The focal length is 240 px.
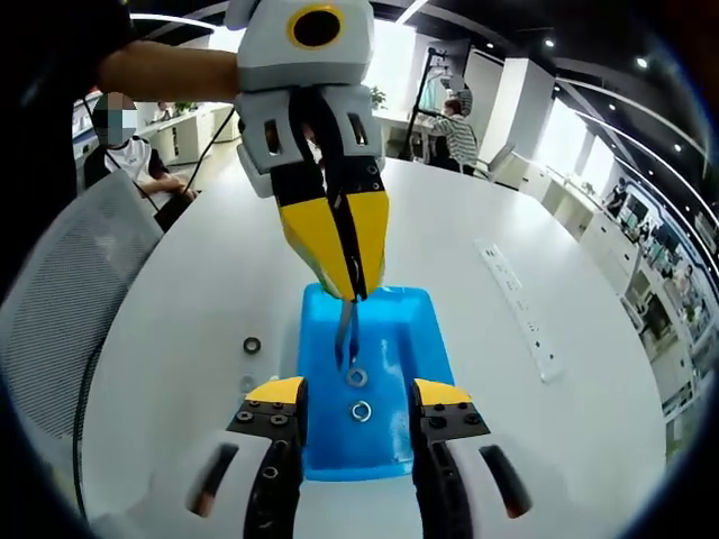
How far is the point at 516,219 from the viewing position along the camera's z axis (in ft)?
1.85

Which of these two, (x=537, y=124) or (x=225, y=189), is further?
(x=537, y=124)

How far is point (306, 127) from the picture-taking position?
0.395 feet

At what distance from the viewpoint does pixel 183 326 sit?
209 mm

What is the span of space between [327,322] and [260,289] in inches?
3.75

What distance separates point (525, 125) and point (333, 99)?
444.4cm

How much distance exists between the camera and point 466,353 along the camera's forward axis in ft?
0.81

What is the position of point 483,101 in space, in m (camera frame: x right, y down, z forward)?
(2.086, -2.951, 2.842)

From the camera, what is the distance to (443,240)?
0.41m

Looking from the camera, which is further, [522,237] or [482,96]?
[482,96]

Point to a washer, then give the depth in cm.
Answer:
[356, 376], 21.0 cm

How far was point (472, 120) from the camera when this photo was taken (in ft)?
10.24

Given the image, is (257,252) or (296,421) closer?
(296,421)

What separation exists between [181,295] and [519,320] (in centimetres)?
46.7

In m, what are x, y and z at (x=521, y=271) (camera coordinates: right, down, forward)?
(0.311, -0.007, 0.385)

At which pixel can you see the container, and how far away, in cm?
(393, 338), 24.7 cm

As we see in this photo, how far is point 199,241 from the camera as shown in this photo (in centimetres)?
31.0

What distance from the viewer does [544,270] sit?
40.6 centimetres

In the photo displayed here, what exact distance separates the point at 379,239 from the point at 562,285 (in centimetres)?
51.1

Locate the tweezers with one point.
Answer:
(346, 326)
